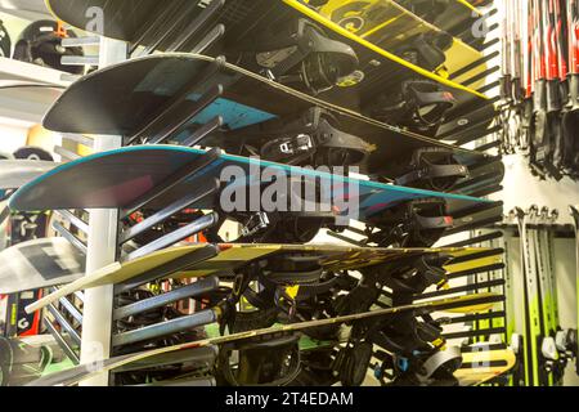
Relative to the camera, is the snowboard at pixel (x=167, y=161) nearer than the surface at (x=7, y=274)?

yes

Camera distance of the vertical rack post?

~145 cm

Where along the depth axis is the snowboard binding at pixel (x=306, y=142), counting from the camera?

~143 cm

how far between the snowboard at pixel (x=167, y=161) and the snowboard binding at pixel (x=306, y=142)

~34 cm

